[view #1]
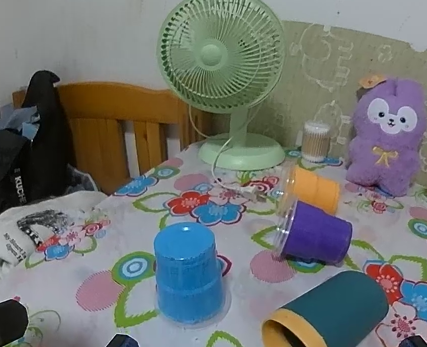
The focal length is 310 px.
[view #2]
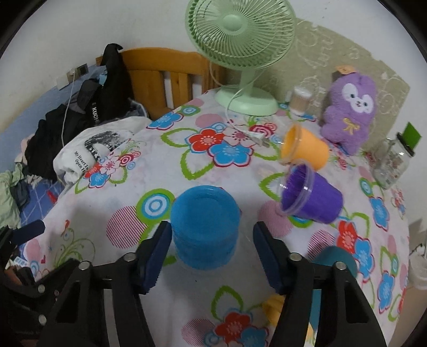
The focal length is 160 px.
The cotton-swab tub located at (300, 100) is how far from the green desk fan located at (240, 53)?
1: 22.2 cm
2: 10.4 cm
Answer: 1
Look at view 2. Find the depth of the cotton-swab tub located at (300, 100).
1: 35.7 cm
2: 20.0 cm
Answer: 1
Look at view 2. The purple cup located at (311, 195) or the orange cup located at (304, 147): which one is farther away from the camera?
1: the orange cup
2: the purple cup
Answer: 1
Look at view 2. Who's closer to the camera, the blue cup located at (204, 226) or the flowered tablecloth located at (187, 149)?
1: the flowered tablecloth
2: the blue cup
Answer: 2
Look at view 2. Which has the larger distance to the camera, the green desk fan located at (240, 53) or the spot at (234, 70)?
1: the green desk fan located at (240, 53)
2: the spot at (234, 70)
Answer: 2
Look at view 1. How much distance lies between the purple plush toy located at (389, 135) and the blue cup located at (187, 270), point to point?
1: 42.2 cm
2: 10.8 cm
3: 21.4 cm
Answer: 1
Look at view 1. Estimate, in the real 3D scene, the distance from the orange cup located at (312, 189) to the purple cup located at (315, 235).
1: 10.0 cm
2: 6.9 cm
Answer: 1
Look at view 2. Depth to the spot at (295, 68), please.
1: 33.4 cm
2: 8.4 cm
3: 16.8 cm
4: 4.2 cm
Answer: 1
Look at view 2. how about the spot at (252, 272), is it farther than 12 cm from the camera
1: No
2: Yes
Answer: 2
